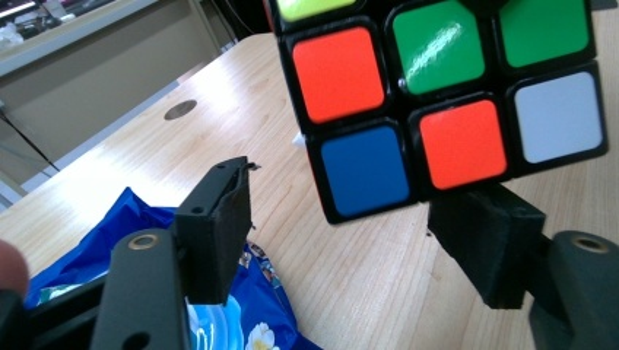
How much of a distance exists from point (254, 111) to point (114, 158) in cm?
18.6

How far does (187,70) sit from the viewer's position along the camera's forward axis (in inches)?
67.34

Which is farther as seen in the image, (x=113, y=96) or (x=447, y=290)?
(x=113, y=96)

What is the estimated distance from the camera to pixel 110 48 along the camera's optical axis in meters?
1.389

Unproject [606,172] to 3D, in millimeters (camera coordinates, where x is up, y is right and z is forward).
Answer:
(1, 168, 176)

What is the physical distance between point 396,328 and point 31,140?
5.162 feet

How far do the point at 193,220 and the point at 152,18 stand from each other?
1.772 meters

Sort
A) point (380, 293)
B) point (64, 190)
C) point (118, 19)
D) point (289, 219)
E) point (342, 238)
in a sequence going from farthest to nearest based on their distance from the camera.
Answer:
point (118, 19) > point (64, 190) > point (289, 219) > point (342, 238) > point (380, 293)

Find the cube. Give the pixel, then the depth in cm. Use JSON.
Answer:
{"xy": [438, 94], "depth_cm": 7.0}

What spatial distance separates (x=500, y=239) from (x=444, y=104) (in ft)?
0.110

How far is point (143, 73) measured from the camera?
1.527m

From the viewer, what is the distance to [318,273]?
0.184 metres

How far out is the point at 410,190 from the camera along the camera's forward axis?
76mm

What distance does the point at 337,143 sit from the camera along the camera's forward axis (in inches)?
2.96

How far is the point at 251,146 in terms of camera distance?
0.310 m

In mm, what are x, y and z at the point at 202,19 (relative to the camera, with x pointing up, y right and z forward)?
(830, -565, 1687)

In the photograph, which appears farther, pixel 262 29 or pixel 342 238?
pixel 262 29

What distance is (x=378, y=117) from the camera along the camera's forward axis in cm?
7.3
